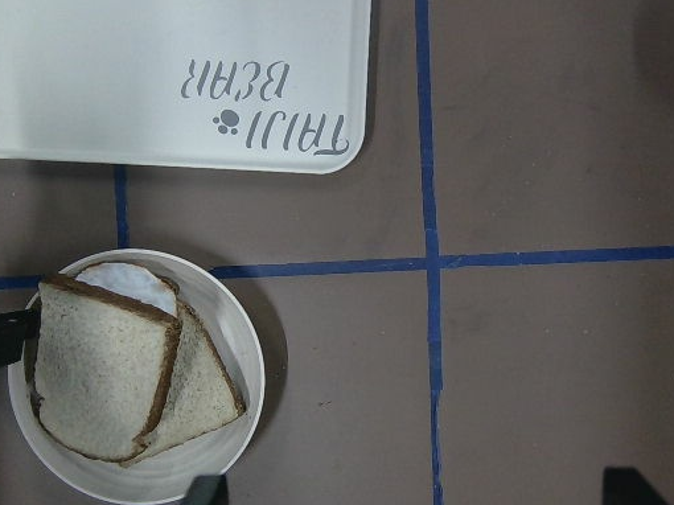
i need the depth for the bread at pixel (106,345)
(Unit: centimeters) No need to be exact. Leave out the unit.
45
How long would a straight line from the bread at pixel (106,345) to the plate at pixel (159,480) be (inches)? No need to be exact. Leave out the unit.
5
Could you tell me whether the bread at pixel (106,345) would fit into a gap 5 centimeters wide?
No.
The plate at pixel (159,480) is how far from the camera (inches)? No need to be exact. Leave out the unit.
19
